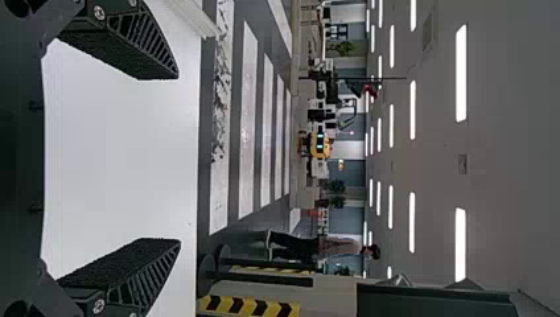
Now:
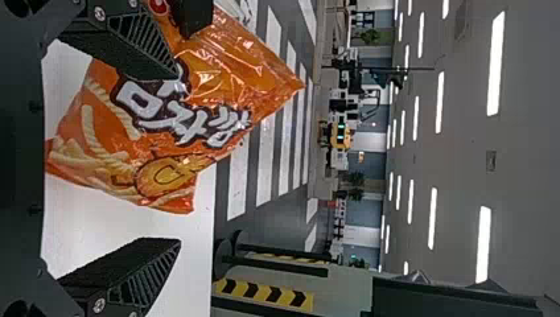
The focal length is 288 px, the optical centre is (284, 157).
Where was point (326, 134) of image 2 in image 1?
[306, 143]
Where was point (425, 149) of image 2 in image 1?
[402, 156]
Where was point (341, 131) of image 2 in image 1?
[320, 140]
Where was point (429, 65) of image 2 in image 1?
[402, 74]
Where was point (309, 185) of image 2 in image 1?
[291, 195]
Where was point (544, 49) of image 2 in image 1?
[502, 59]
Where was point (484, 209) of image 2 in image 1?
[459, 210]
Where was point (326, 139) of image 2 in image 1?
[306, 148]
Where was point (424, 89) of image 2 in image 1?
[398, 97]
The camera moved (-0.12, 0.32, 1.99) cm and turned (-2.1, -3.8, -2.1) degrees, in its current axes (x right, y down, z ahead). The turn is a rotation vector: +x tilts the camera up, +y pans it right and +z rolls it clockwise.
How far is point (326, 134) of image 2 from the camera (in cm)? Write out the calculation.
In image 1: (306, 143)
Lens distortion: small
Corrected for the turn = (306, 143) rotated by (2.1, 3.8, 2.1) degrees = (326, 133)
Shift in y = 133 - 134 = -1 px, too small to triangulate
Estimated depth ~ 711.2 cm
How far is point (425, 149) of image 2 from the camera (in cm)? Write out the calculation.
In image 1: (402, 156)
Lens distortion: small
Corrected for the turn = (402, 156) rotated by (2.1, 3.8, 2.1) degrees = (425, 150)
Shift in y = 150 - 149 = 1 px, too small to triangulate
Estimated depth ~ 679.6 cm
